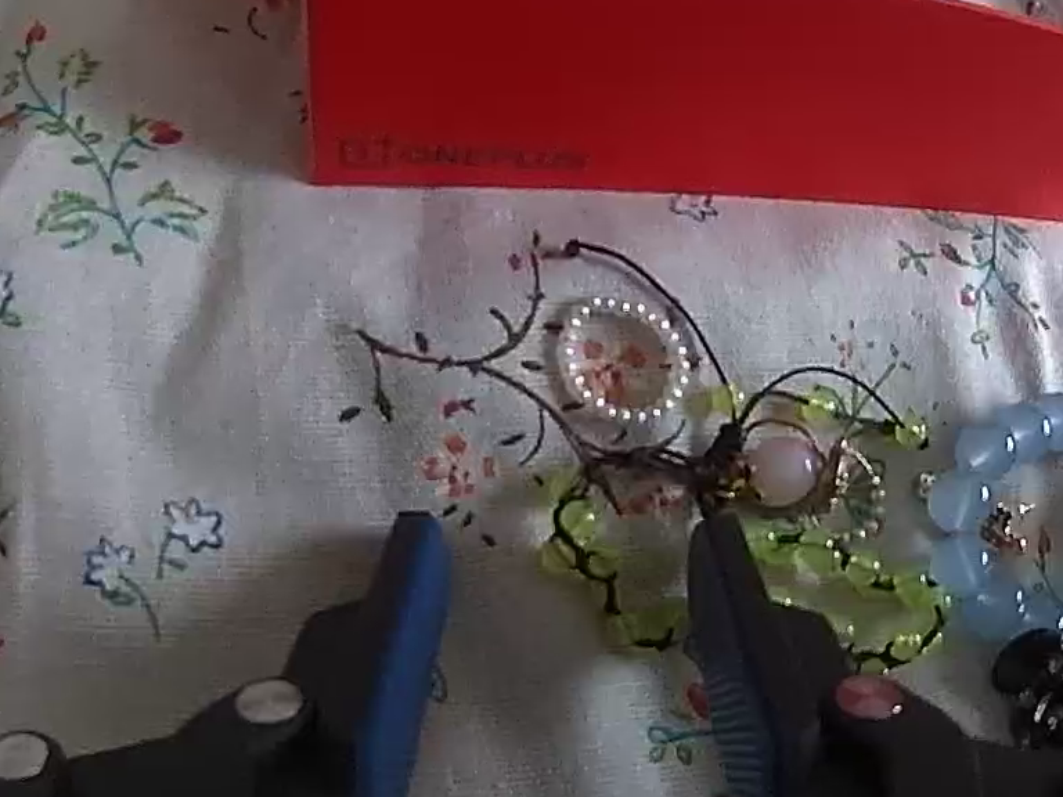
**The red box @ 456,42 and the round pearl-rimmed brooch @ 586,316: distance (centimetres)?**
Around 4.8 centimetres.

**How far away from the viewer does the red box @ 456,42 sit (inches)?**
Around 4.5 inches.

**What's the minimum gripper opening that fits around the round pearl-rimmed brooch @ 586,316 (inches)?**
Around 0.9 inches.

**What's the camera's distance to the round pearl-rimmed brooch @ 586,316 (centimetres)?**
Around 13.7 centimetres.

